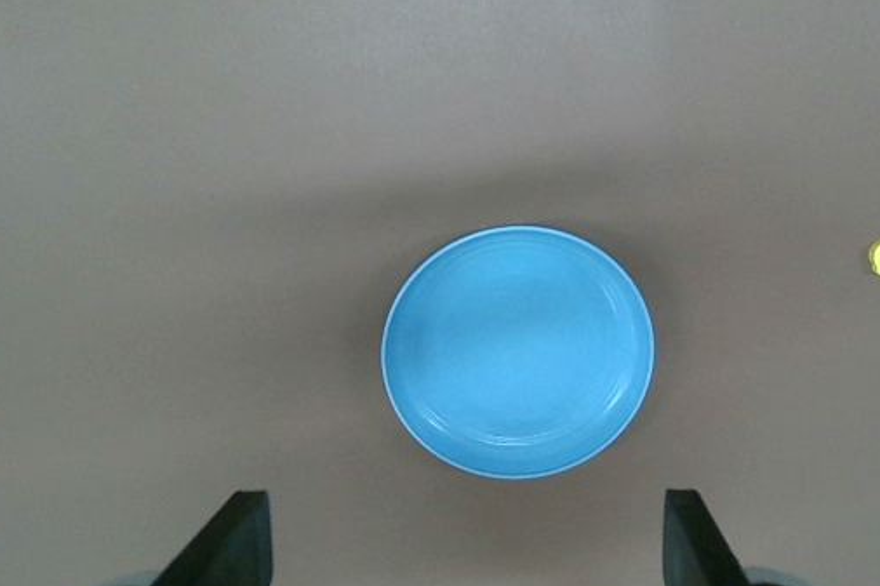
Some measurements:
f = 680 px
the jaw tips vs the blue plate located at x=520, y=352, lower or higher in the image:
lower
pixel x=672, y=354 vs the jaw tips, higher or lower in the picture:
higher
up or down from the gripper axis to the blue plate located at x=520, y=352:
down
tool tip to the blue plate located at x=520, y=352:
13.7 inches
